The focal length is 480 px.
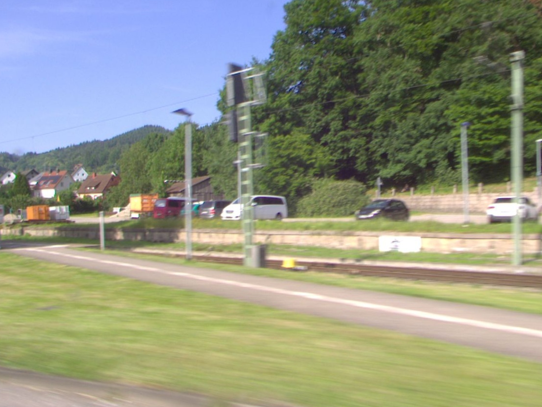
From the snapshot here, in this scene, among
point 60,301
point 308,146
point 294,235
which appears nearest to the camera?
point 60,301

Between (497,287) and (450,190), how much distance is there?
36.9m

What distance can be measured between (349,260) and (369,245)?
4007mm

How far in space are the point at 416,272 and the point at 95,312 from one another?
1144 centimetres

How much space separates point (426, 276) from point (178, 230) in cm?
2201

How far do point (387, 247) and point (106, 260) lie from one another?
13.0m

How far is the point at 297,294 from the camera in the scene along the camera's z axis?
904 cm

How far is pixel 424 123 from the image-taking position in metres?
50.9

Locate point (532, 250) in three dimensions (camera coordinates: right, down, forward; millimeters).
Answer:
(10776, 1855, 18787)

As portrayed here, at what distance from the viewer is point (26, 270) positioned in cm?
1468

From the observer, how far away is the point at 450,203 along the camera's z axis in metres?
46.4

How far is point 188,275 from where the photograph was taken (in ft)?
39.9

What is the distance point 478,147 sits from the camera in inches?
1667

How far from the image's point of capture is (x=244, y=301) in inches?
335

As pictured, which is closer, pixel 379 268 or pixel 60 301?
pixel 60 301

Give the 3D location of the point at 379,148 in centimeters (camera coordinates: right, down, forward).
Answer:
(1310, -639, 5706)

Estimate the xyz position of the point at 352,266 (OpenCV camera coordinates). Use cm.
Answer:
(312, 227, 1791)

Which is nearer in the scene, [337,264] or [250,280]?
[250,280]

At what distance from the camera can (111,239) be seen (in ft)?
127

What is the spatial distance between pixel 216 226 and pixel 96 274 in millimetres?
18746

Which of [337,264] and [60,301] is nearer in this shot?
[60,301]

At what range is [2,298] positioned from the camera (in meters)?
9.94

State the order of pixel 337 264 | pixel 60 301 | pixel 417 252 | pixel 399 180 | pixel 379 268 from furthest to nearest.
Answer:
pixel 399 180
pixel 417 252
pixel 337 264
pixel 379 268
pixel 60 301
